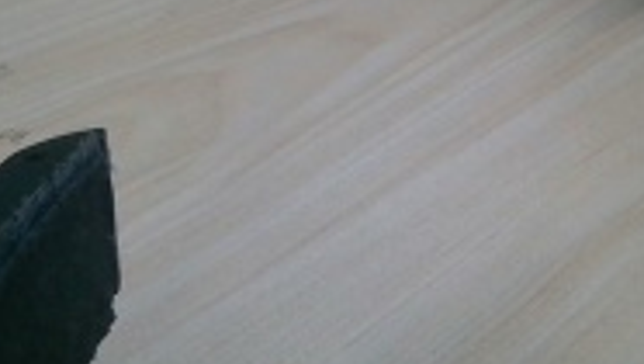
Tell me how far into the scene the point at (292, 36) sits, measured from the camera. That's 24.6cm.
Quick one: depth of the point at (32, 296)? Close to 7.8cm.
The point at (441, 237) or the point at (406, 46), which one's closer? Should be the point at (441, 237).
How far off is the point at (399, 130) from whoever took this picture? Roughly 22.5cm.
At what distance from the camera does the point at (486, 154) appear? It's roughly 22.2cm from the lens.
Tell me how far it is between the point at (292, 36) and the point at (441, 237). That's roughly 8.7cm.
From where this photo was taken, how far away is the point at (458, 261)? 19.8cm or so.
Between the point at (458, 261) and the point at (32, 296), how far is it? The distance is about 13.6cm.
